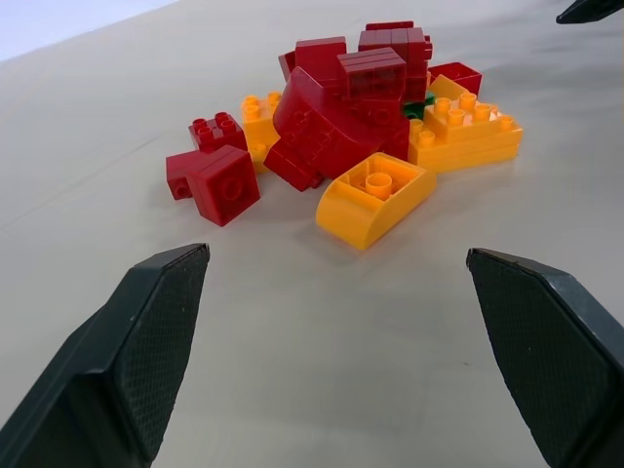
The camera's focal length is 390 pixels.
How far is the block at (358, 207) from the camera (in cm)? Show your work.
Actual size ≈ 5.1 cm
Edges: (330, 232), (410, 164)
Size in pixels = sqrt((410 - 330)^2 + (232 - 164)^2) = 105 px
Distance = focal length * actual size / size in pixels = 390 * 5.1 / 105 = 18.9 cm
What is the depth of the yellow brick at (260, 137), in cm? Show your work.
Actual size ≈ 4.6 cm
Edges: (260, 99), (260, 172)
Size in pixels = 172 - 99 = 73 px
Distance = focal length * actual size / size in pixels = 390 * 4.6 / 73 = 24.6 cm
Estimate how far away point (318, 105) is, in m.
0.19
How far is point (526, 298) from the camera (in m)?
0.07
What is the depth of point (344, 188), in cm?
17.5
